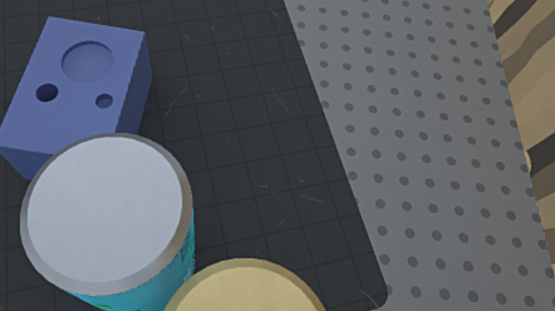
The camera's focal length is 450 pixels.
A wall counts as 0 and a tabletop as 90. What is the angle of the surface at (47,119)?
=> Approximately 90°.
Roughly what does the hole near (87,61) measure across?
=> Approximately 3.2 centimetres.
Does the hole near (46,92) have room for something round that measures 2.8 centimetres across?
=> Nope.
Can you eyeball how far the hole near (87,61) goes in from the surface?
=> Approximately 0.4 centimetres.
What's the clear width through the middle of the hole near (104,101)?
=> Approximately 1.0 centimetres.
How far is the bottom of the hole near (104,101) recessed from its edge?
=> Approximately 0.6 centimetres.
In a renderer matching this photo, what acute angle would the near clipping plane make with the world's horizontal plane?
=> Approximately 25°.
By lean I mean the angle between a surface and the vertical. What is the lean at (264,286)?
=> Approximately 90°.
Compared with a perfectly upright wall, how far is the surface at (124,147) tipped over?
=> Approximately 90°.
